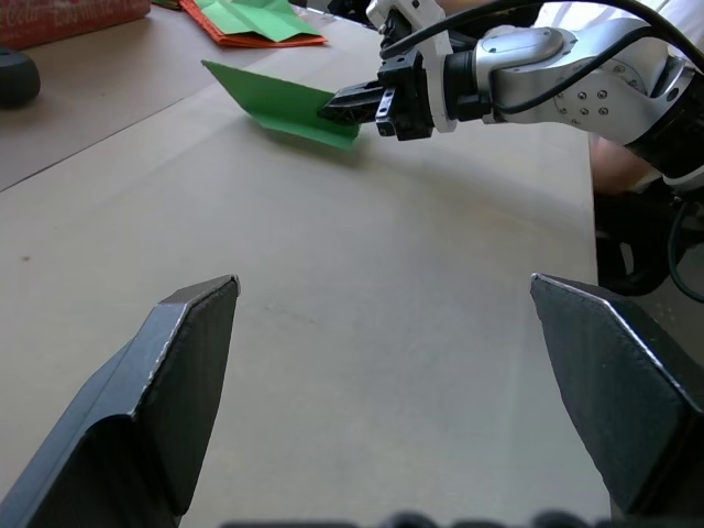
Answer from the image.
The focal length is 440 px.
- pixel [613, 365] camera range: 72 millimetres
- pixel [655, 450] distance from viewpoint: 63 millimetres
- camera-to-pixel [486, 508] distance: 183 millimetres
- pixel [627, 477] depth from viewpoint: 69 millimetres
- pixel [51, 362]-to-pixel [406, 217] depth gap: 134 millimetres
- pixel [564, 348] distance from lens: 90 millimetres
